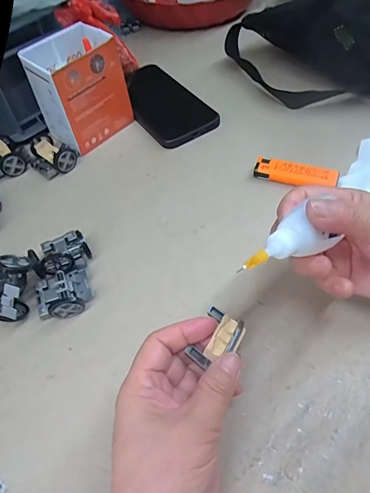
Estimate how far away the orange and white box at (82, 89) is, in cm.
41.5
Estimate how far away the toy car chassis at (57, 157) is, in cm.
41.2
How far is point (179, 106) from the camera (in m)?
0.460
